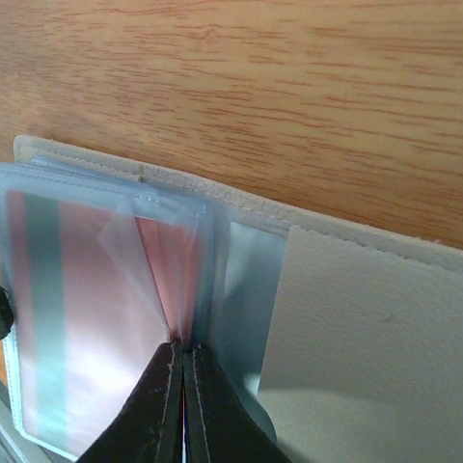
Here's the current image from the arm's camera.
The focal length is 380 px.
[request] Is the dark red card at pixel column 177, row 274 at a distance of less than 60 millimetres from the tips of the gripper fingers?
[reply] Yes
